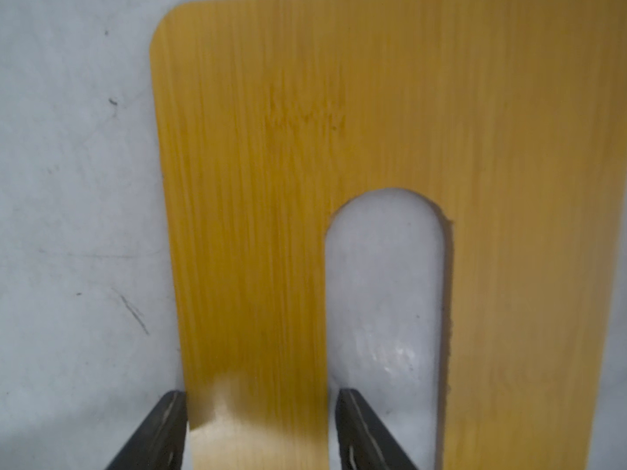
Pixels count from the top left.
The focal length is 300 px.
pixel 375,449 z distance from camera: 2.8 inches
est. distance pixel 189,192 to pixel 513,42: 3.7 inches
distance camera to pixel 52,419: 3.3 inches
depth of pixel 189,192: 3.1 inches
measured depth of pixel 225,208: 3.2 inches
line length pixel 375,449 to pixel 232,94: 3.5 inches
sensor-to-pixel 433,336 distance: 3.9 inches
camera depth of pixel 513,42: 3.4 inches
